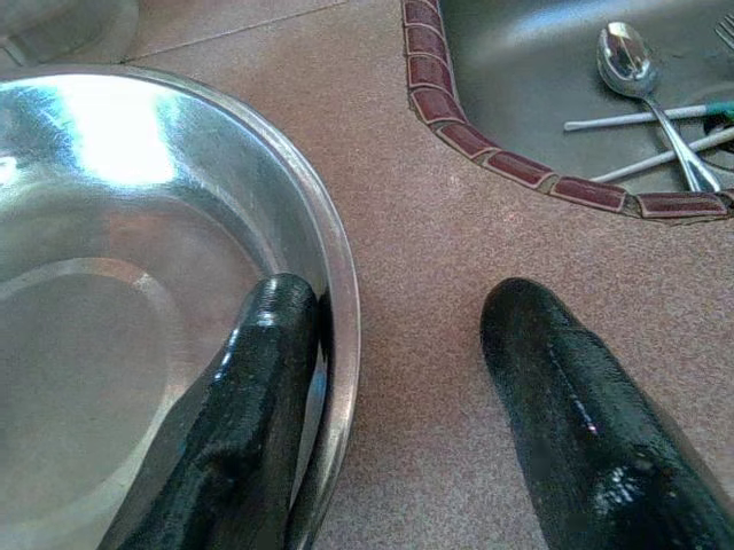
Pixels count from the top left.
The 3D distance between the spot at [145, 134] and the spot at [53, 235] comes to five centimetres.
The camera sees the spot at [188, 114] at a depth of thirteen centimetres.
The z-distance from the camera to the spot at [590, 198] is twelve centimetres.
The distance between the lens and the spot at [462, 165] is fourteen centimetres.
The spot at [145, 134] has a depth from the camera of fourteen centimetres.
The image puts the spot at [53, 235] at a depth of fifteen centimetres.
